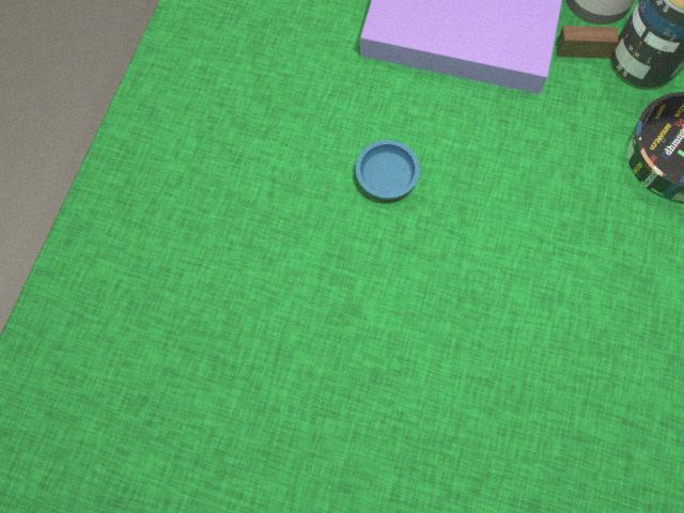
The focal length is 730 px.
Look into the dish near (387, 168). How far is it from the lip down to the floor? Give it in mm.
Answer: 11
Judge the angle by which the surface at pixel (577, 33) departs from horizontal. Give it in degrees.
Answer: 0
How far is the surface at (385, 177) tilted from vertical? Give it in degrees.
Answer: 90
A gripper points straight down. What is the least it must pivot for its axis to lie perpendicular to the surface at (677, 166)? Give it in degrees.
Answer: 0
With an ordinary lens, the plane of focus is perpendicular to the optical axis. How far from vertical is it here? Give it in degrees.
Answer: 70
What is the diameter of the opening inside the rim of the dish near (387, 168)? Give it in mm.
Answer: 51
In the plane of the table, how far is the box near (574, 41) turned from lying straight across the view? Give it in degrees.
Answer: 3
